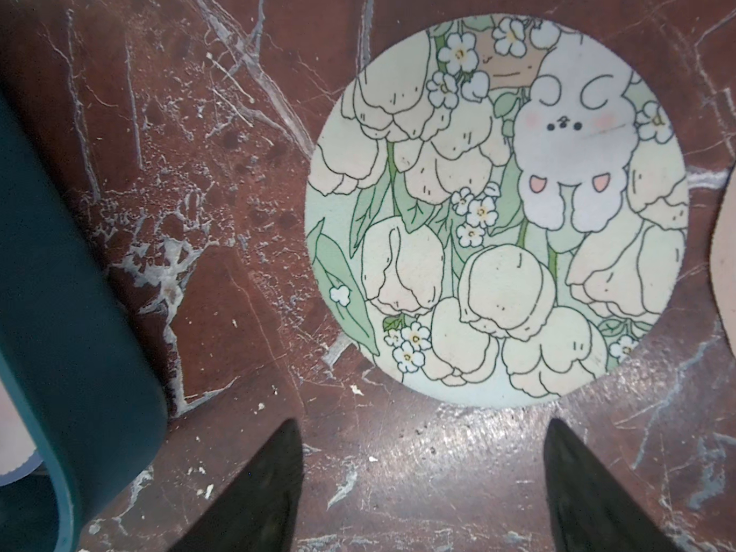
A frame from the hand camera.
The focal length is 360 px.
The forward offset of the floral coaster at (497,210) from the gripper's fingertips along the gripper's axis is 9.9 cm.
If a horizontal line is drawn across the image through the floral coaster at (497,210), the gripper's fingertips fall below it.
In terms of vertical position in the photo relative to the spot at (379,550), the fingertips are further up.
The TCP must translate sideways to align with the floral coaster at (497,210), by 3.6 cm to the right.
